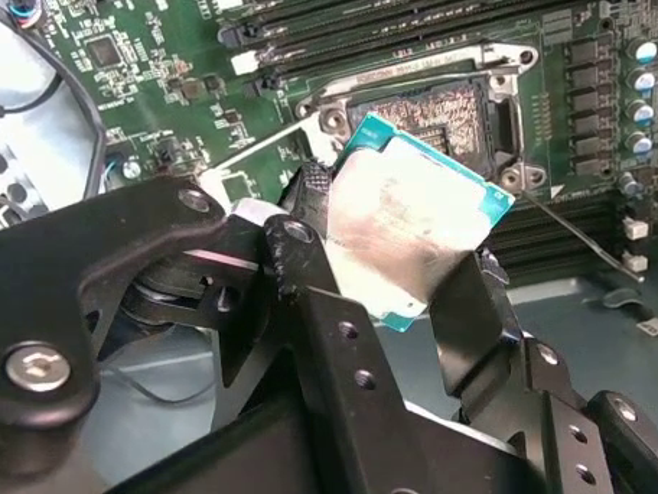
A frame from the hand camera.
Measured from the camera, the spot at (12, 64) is 26.2 cm away.
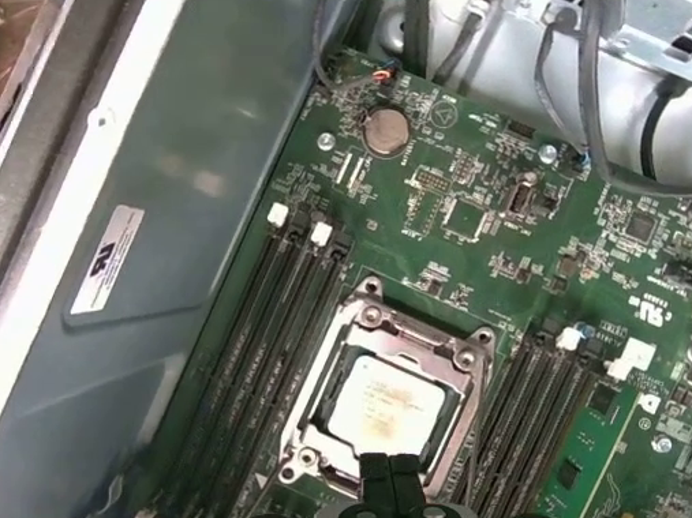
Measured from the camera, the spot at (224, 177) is 20.0 cm away.
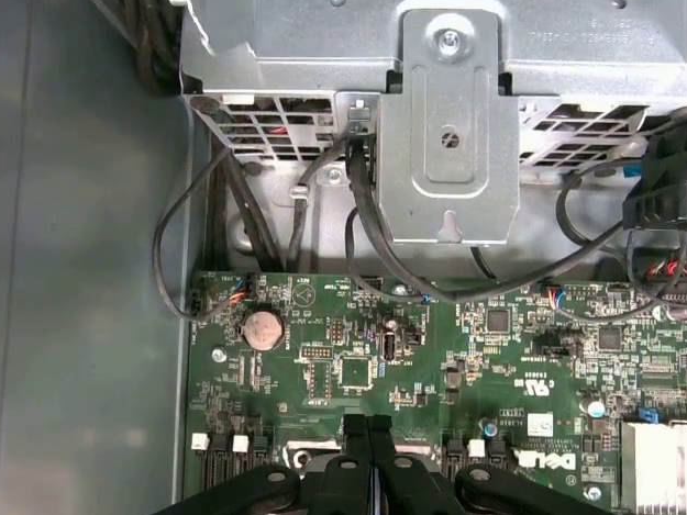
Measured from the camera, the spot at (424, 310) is 23.0 cm away.
